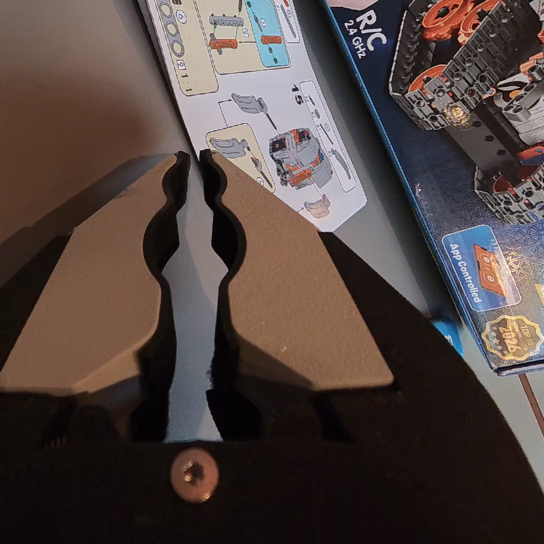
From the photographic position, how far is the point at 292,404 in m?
0.07

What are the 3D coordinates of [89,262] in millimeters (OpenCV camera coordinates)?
(-40, -3, 83)

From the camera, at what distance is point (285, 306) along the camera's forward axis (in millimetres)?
82

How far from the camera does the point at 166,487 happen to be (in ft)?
0.18

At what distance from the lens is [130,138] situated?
0.14m

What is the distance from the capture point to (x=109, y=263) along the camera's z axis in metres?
0.08

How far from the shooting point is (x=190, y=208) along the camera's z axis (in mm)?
157

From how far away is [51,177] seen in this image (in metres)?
0.11

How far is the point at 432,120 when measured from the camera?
0.25 m

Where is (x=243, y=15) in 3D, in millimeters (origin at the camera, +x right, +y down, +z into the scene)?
(-15, -134, 189)

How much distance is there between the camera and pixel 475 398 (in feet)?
0.24

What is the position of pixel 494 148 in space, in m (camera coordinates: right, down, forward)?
(0.124, -0.075, 0.249)
